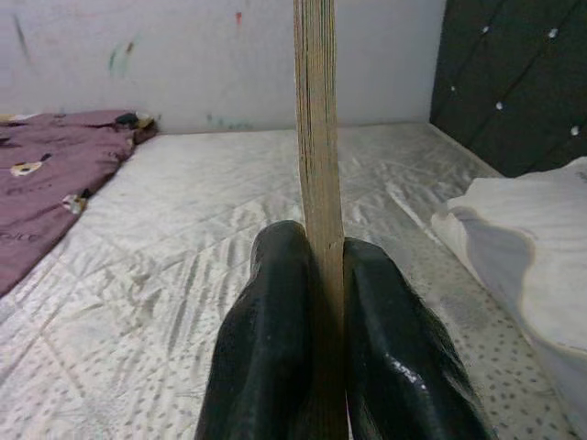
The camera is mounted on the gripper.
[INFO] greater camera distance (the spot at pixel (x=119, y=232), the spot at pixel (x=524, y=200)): spot at pixel (x=119, y=232)
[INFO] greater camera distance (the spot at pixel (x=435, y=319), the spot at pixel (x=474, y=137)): spot at pixel (x=474, y=137)
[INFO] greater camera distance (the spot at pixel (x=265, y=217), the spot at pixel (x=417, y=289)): spot at pixel (x=265, y=217)
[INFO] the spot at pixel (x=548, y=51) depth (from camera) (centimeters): 84
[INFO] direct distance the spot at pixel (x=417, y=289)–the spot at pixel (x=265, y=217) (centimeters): 38
